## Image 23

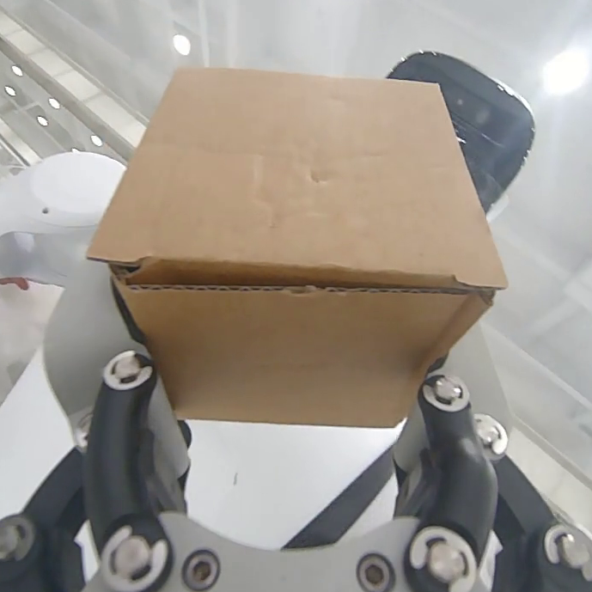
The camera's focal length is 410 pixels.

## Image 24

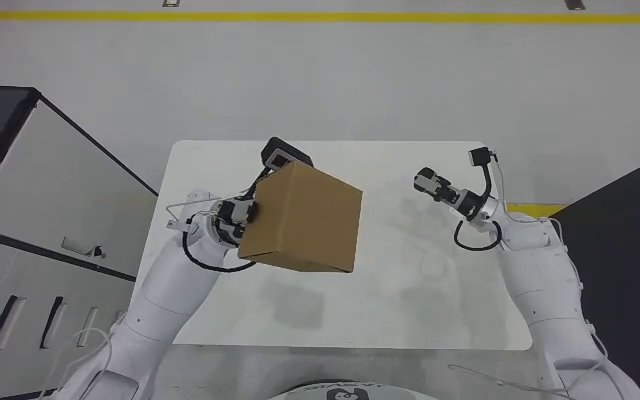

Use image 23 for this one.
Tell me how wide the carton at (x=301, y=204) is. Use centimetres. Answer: 8.2 centimeters.
